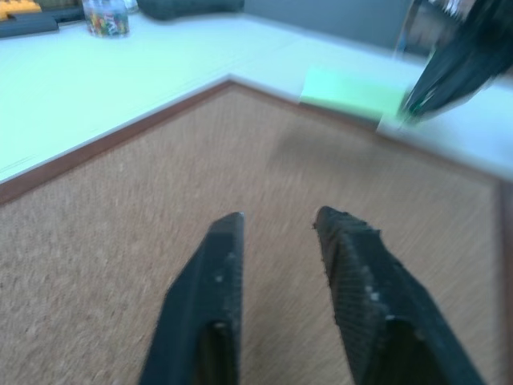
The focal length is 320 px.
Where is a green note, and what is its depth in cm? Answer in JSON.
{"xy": [335, 90], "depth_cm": 21.1}
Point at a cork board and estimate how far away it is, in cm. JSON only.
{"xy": [97, 242], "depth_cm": 16.9}
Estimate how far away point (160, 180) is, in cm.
21.8
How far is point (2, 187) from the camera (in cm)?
19.2
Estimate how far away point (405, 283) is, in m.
0.064
